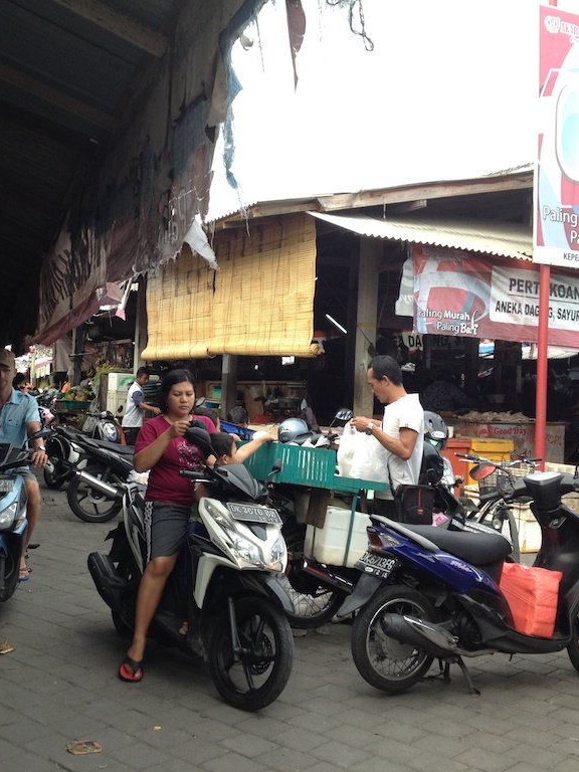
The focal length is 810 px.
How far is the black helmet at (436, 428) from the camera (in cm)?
751.2
